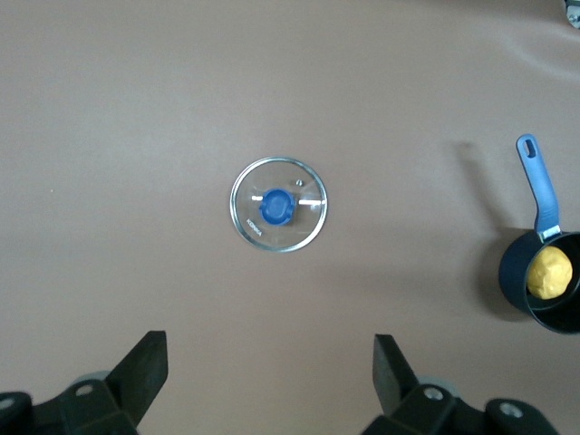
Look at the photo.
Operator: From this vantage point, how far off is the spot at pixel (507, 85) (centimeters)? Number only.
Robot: 61.2
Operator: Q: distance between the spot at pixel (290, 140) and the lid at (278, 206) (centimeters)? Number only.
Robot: 13.0
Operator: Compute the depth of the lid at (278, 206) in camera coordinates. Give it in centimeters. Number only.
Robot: 57.4
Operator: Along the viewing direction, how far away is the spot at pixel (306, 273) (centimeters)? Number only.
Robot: 64.4
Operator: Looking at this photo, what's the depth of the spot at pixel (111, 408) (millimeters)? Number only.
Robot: 93
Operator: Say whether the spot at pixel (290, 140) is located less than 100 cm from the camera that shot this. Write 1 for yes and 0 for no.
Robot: 1
